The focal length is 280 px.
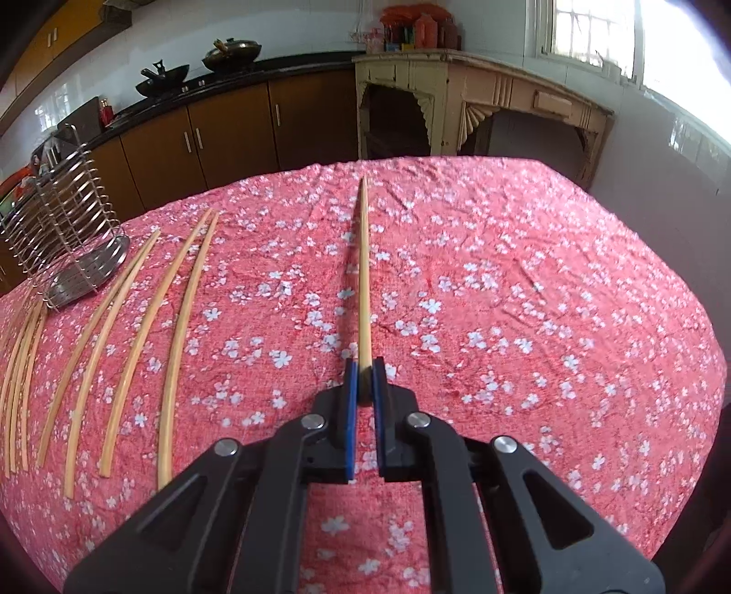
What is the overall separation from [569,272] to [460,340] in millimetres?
135

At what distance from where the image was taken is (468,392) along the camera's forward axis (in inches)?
4.99

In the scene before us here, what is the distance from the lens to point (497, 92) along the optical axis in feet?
1.553

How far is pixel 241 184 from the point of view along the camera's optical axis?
0.286 m

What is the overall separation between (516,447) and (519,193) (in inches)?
12.64

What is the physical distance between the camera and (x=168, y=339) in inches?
5.76

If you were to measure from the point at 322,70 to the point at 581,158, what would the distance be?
1108 mm

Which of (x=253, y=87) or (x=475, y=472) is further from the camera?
(x=253, y=87)

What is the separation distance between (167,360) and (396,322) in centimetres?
14.0

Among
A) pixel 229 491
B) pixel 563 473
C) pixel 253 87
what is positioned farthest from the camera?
pixel 253 87

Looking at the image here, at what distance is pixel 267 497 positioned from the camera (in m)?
0.049

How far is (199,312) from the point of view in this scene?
0.162 meters

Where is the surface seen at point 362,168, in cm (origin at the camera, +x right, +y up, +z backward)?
(-0.2, 15.7, -31.5)

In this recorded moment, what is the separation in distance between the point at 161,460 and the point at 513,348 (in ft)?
0.653

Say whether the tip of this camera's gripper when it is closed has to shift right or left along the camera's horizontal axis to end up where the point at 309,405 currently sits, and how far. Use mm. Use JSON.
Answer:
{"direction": "left", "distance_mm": 27}

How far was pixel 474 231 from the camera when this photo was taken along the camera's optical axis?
0.737 feet

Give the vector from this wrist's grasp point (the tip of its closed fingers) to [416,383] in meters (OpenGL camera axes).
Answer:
(0.024, -0.005, -0.002)

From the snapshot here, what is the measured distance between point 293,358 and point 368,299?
5.2cm

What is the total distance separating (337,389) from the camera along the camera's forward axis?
9.9 centimetres

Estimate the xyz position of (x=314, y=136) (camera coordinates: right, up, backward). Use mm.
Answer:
(-231, 748, -1133)

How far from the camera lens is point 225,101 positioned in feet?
2.810

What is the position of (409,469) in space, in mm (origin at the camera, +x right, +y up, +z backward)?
(12, -47, -66)

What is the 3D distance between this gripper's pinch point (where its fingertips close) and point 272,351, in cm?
5.3

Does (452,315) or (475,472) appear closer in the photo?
(475,472)

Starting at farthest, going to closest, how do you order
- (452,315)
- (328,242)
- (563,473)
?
(328,242) > (452,315) > (563,473)

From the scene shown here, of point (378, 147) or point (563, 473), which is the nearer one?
point (563, 473)

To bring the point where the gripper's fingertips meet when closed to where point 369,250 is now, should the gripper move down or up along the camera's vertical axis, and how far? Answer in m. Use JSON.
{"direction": "up", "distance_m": 0.071}
